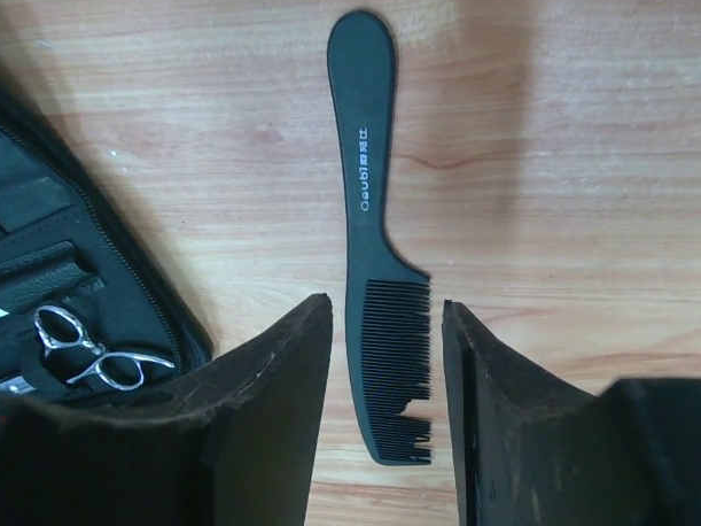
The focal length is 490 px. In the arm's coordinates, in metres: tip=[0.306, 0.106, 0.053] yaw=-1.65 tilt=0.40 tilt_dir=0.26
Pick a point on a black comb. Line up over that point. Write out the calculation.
Black comb: pixel (387, 287)
Where the gripper would land: (404, 243)
Offset right in the picture ≈ -0.006 m
Offset up in the picture ≈ -0.020 m
Picture right, in the arm's axes = (cos(yaw), sin(yaw)) = (cos(-1.65), sin(-1.65)) = (-0.079, -0.997)
Picture up, in the arm's axes = (-sin(yaw), cos(yaw)) = (0.997, -0.079)
Move = offset right × picture right + offset up × picture up = -0.006 × (-0.079, -0.997) + (-0.020) × (0.997, -0.079) = (-0.019, 0.008) m
Target = tip + move = (0.306, 0.106) + (-0.019, 0.008) = (0.287, 0.114) m
Distance to move = √((-0.019)² + 0.008²) = 0.021 m
Lined up to begin with (within 0.02 m)? 0.021 ≥ 0.02, so no
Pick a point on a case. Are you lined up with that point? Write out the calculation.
Case: pixel (32, 247)
Where the gripper would land: (404, 243)
Offset right in the picture ≈ -0.156 m
Offset up in the picture ≈ -0.007 m
Picture right, in the arm's axes = (cos(yaw), sin(yaw)) = (cos(-1.65), sin(-1.65)) = (-0.079, -0.997)
Picture up, in the arm's axes = (-sin(yaw), cos(yaw)) = (0.997, -0.079)
Move = offset right × picture right + offset up × picture up = -0.156 × (-0.079, -0.997) + (-0.007) × (0.997, -0.079) = (0.005, 0.156) m
Target = tip + move = (0.306, 0.106) + (0.005, 0.156) = (0.311, 0.262) m
Distance to move = √(0.005² + 0.156²) = 0.156 m
Lined up (within 0.02 m)? 0.156 ≥ 0.02, so no
